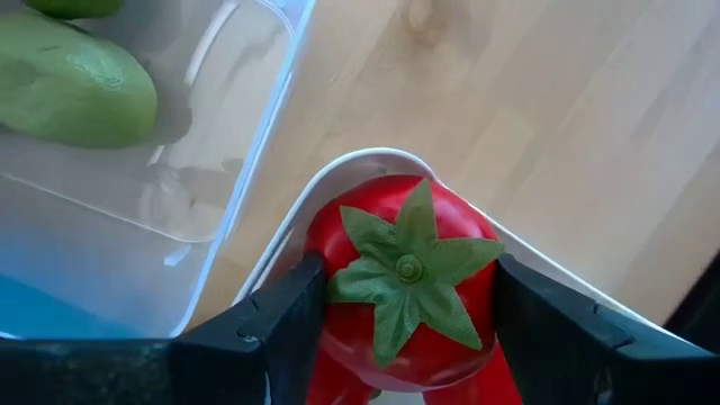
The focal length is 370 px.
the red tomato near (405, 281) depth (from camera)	4 inches.
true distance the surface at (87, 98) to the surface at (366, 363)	5 inches.
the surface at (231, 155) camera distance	7 inches.
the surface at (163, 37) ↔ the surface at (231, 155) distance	2 inches.
